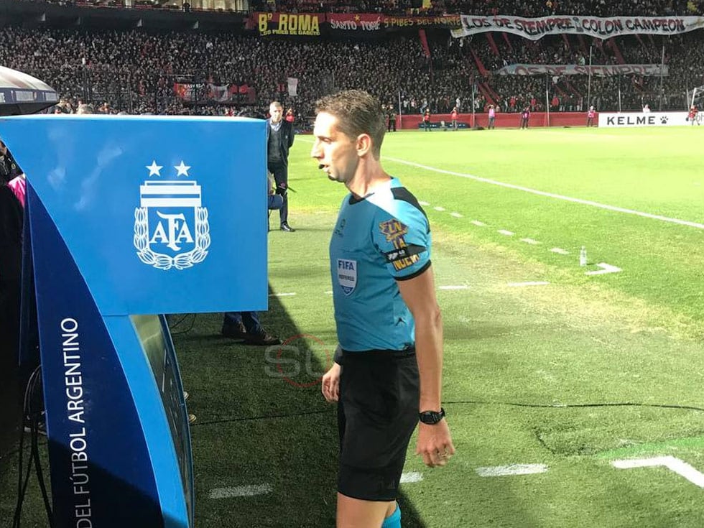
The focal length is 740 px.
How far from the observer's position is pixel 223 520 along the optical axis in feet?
12.2

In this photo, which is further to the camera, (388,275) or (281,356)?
(281,356)

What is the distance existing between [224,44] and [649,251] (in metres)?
45.2

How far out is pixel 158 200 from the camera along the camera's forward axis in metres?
2.10

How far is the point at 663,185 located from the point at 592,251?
7.74 m

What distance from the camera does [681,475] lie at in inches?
163

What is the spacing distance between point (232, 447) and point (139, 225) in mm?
2740

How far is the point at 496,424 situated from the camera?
4876 millimetres

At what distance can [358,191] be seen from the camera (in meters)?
2.71

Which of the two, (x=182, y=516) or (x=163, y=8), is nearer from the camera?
(x=182, y=516)

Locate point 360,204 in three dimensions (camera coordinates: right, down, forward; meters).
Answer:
(0.03, -0.21, 2.66)

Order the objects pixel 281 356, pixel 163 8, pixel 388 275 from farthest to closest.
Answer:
pixel 163 8
pixel 281 356
pixel 388 275

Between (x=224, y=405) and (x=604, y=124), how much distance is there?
49.1 metres

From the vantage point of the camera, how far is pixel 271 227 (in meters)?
13.1

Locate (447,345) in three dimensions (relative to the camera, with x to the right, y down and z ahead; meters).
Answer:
(0.85, 0.72, 6.55)

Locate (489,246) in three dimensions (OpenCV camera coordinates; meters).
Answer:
(2.04, -0.27, 10.97)

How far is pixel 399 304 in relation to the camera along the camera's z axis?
8.89ft

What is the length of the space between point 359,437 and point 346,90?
1.29m

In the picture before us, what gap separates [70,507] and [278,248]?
28.9 ft

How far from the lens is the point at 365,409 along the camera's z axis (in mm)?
2680

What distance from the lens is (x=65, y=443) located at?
2419 mm

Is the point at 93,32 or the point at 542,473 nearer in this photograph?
the point at 542,473

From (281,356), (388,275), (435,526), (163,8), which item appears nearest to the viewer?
(388,275)
